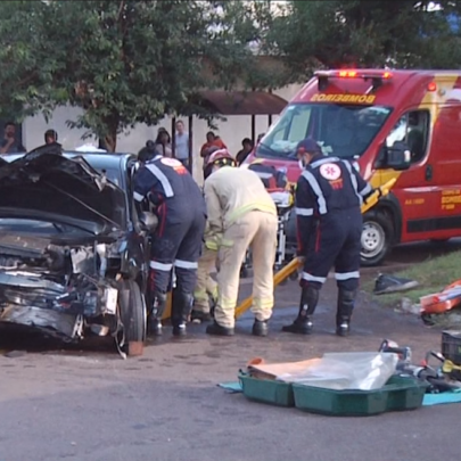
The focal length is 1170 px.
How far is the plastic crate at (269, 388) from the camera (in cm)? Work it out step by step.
Opposite edges: (241, 386), (293, 396)
Real size ≈ 34.7 cm
Size in the image = √((293 - 241)² + (396 - 386)²) = 53 px
Depth = focal length × real size / size in the image = 1170 × 34.7 / 53 = 766.0 cm
